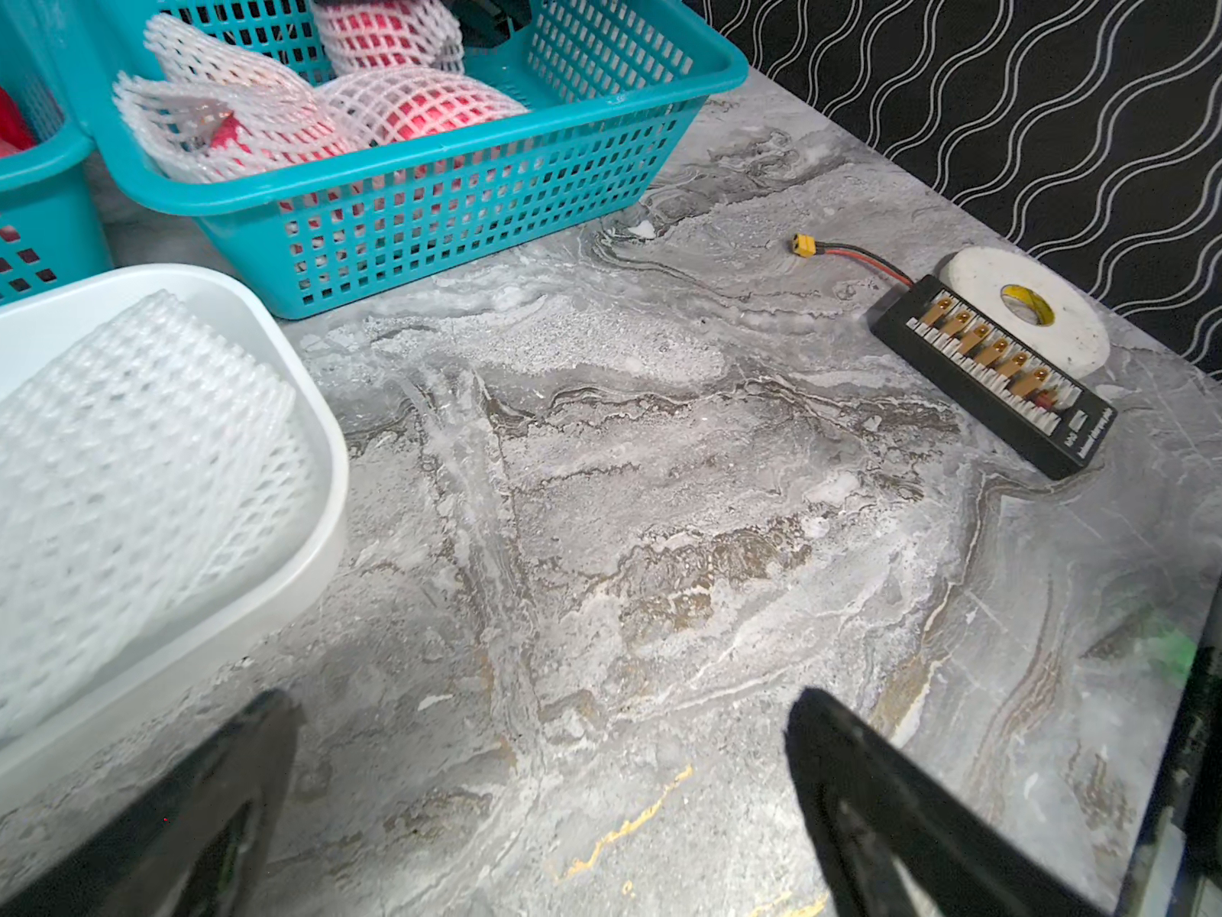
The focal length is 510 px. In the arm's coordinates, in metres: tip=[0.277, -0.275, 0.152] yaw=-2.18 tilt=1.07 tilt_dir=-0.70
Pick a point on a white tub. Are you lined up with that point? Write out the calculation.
White tub: at (316, 444)
Going straight down, the gripper lands at: (496, 767)
Offset right in the picture: about -0.081 m
Offset up in the picture: about 0.101 m
Picture right, in the arm's axes = (cos(yaw), sin(yaw)) = (cos(-2.18), sin(-2.18)) = (-0.572, -0.820)
Picture up, in the arm's axes = (-sin(yaw), cos(yaw)) = (0.820, -0.572)
Move = offset right * picture right + offset up * picture up = -0.081 * (-0.572, -0.820) + 0.101 * (0.820, -0.572) = (0.129, 0.009) m
Target = tip + move = (0.277, -0.275) + (0.129, 0.009) = (0.406, -0.266) m
Distance to move = sqrt(0.129^2 + 0.009^2) = 0.129 m
Lined up (within 0.02 m)? 0.129 >= 0.02, so no
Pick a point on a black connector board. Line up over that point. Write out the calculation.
Black connector board: at (992, 373)
Going straight down, the gripper lands at: (496, 767)
Offset right in the picture: about 0.319 m
Offset up in the picture: about 0.210 m
Picture right, in the arm's axes = (cos(yaw), sin(yaw)) = (cos(-2.18), sin(-2.18)) = (-0.572, -0.820)
Picture up, in the arm's axes = (-sin(yaw), cos(yaw)) = (0.820, -0.572)
Move = offset right * picture right + offset up * picture up = 0.319 * (-0.572, -0.820) + 0.210 * (0.820, -0.572) = (-0.010, -0.382) m
Target = tip + move = (0.277, -0.275) + (-0.010, -0.382) = (0.267, -0.657) m
Distance to move = sqrt((-0.010)^2 + (-0.382)^2) = 0.382 m
Lined up to begin with (within 0.02 m)? 0.382 >= 0.02, so no
